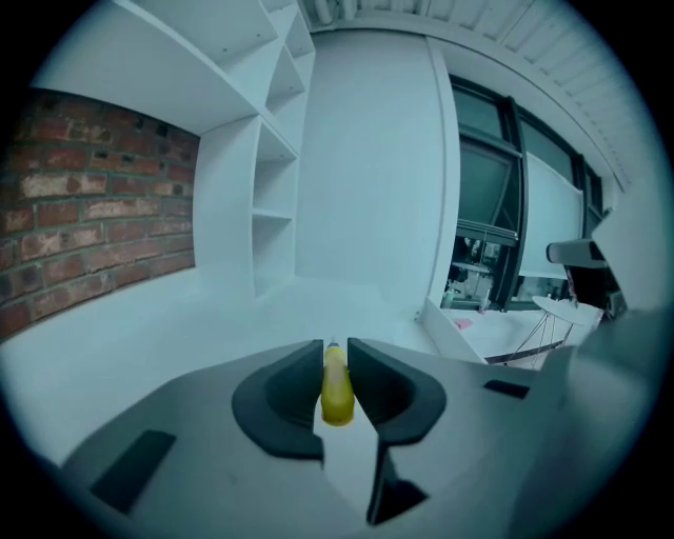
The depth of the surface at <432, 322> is 0.507 m.
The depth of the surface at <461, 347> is 0.318 m.
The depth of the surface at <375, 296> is 0.540 m.
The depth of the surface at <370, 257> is 0.878 m.
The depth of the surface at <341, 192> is 0.816 m.
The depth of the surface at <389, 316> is 0.607 m.
